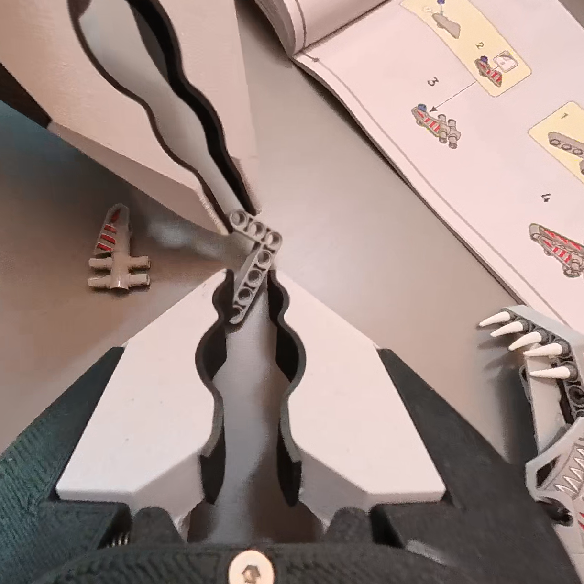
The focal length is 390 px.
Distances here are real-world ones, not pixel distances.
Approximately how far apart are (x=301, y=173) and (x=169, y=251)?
0.07 metres

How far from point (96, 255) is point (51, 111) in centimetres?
6.6

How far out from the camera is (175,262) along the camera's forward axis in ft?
0.53

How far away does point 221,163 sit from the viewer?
5.21 inches

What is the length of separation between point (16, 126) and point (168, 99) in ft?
0.24

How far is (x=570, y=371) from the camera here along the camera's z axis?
13.7 cm

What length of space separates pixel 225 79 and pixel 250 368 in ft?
0.33

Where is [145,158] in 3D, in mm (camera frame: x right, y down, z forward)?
(-45, -40, 114)

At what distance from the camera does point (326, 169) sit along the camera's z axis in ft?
0.60

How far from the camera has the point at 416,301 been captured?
0.543ft

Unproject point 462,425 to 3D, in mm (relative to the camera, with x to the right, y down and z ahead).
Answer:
(33, 26, 78)

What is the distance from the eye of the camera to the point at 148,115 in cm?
11.1

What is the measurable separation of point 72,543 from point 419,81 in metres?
0.22

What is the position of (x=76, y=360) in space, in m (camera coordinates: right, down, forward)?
(-0.087, 0.027, 0.144)

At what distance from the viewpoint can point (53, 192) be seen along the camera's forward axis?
16.5cm

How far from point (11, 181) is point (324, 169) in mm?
143

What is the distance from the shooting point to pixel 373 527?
0.206ft

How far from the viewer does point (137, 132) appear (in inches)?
4.36
